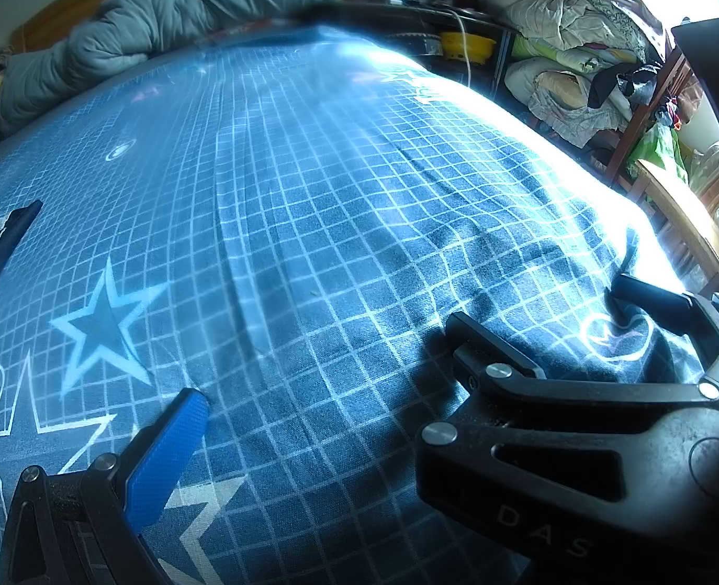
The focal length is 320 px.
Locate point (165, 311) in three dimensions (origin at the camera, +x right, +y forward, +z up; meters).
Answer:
(-0.081, 0.119, -0.007)

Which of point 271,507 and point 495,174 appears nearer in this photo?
point 271,507

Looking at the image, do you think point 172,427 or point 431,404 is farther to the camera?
point 431,404

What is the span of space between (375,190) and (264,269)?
0.226ft

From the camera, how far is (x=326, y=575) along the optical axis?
2.69 inches

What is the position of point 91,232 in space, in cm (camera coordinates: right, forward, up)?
(-16.8, 15.0, 4.0)

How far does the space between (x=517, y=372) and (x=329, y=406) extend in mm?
58

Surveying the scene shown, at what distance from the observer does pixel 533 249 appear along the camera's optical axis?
0.129m

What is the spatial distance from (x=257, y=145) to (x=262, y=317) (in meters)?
0.131

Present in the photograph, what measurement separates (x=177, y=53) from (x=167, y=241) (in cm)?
95.9

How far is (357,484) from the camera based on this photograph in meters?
0.086

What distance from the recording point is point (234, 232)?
14.1 cm

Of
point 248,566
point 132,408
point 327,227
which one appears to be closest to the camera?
point 248,566

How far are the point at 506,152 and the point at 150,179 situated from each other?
0.233 metres

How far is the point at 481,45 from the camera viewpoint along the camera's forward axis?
0.753 metres

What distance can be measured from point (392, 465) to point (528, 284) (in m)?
0.088

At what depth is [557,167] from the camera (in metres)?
0.160

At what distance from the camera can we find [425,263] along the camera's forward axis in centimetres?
13.0

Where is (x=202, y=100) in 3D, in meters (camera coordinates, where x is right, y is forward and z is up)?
(-0.167, 0.278, 0.211)

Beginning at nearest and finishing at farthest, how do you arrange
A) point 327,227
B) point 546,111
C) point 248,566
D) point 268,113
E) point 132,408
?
1. point 248,566
2. point 132,408
3. point 327,227
4. point 268,113
5. point 546,111

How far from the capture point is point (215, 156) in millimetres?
186

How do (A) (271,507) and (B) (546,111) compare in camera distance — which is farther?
(B) (546,111)

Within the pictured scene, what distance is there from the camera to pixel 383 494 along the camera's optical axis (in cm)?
8.4
